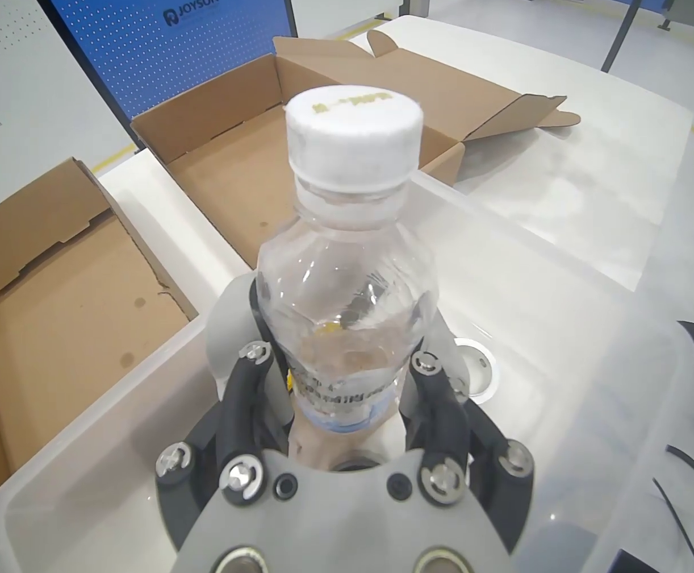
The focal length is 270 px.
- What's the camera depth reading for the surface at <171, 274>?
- 27.6 cm
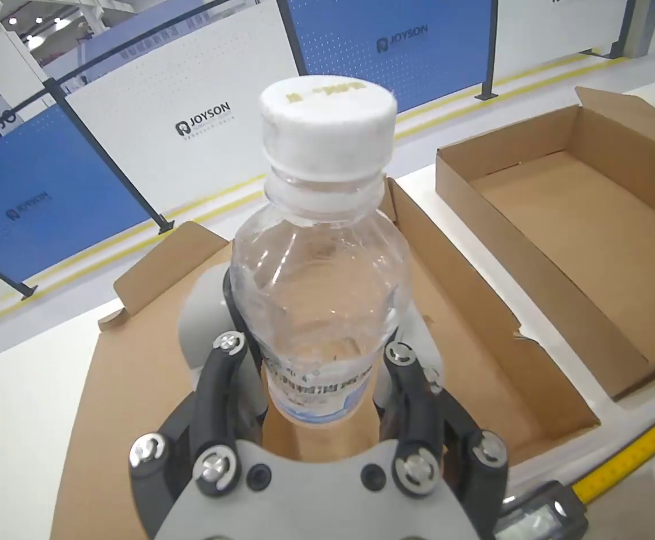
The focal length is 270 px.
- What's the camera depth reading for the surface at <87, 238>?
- 219.8 cm
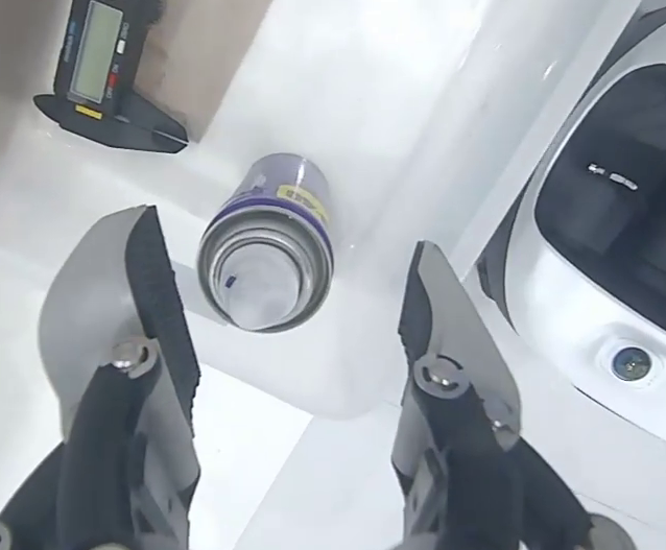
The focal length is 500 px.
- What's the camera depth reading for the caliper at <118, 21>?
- 19.5 cm
